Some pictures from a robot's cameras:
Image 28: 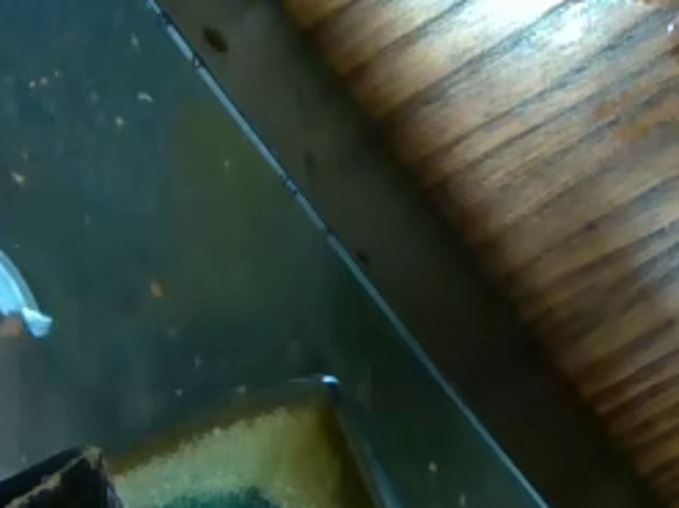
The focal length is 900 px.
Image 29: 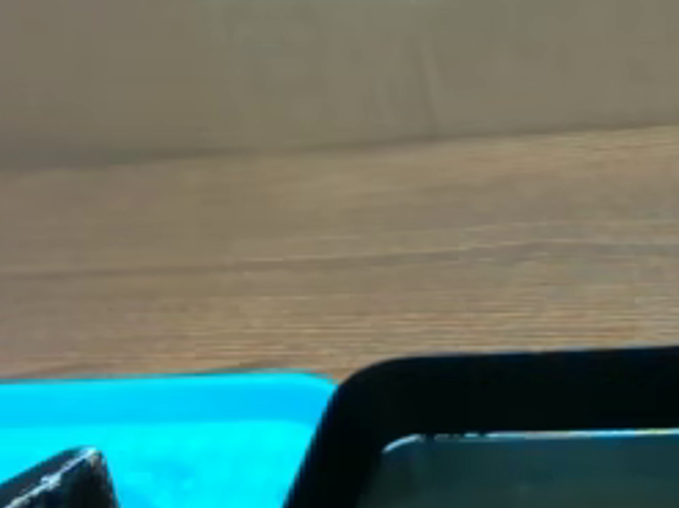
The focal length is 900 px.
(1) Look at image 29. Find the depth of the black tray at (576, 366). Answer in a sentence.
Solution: From the look of it, the black tray at (576, 366) is 0.338 m from the camera.
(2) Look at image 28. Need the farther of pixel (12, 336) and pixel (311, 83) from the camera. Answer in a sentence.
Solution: Of the pair pixel (12, 336) and pixel (311, 83), the one farther out is pixel (12, 336).
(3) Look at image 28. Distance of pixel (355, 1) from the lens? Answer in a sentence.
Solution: From where the picture was taken, pixel (355, 1) is about 0.139 m away.
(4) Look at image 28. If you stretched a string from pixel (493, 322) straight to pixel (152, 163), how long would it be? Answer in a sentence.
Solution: The distance of pixel (493, 322) from pixel (152, 163) is about 0.063 m.
